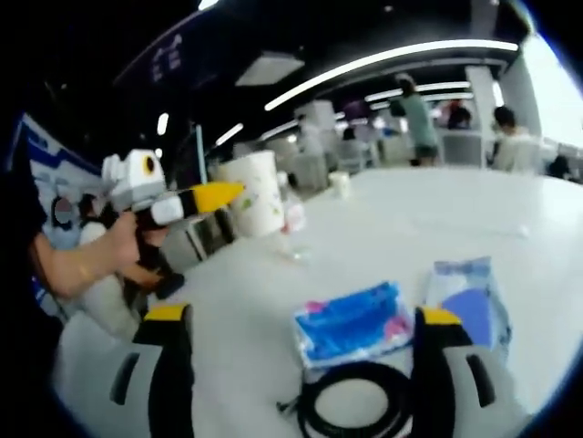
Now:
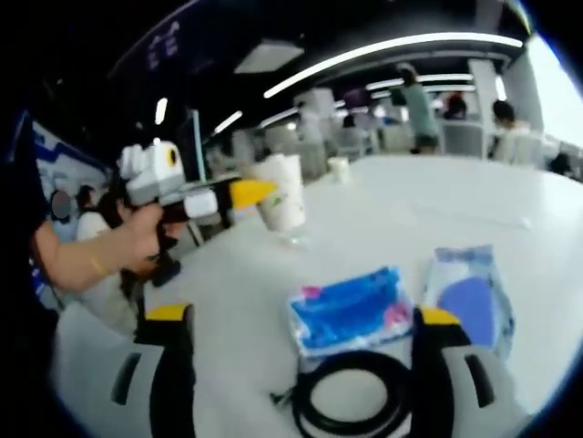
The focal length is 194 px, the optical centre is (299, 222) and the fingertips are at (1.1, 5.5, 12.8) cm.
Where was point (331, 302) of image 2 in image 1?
[333, 316]
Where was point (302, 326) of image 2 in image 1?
[306, 339]
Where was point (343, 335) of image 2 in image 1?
[346, 347]
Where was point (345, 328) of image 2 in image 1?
[348, 340]
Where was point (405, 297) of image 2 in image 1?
[404, 310]
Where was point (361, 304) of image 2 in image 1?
[362, 318]
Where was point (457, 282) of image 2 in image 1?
[456, 294]
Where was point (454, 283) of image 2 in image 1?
[452, 295]
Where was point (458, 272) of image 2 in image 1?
[456, 284]
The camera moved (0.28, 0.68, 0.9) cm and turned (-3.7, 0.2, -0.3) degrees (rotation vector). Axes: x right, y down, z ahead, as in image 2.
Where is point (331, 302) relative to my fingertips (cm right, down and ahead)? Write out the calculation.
In image 1: (333, 316)
Lens distortion: small
Without the rotation = (333, 316) rotated by (3.7, -0.2, 0.3) degrees = (331, 301)
Disparity in y = 301 - 302 = -1 px, too small to triangulate
Depth by eye ≈ 19.7 cm
Right of the camera ≈ 3.5 cm
Down from the camera ≈ 8.7 cm
From the fingertips = (right, down, depth) - fingertips = (3.5, 8.7, 19.7) - (1.1, 5.5, 12.8) = (2.4, 3.2, 6.9) cm
If I closed now, would that point be between the fingertips? no
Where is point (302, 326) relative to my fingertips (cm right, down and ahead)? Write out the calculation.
In image 1: (306, 339)
Lens distortion: too large to triangulate
Depth by eye ≈ 18.8 cm
Right of the camera ≈ 0.4 cm
Down from the camera ≈ 11.1 cm
From the fingertips = (right, down, depth) - fingertips = (0.4, 11.1, 18.8) - (1.1, 5.5, 12.8) = (-0.7, 5.6, 6.0) cm
If I closed now, would that point be between the fingertips? no
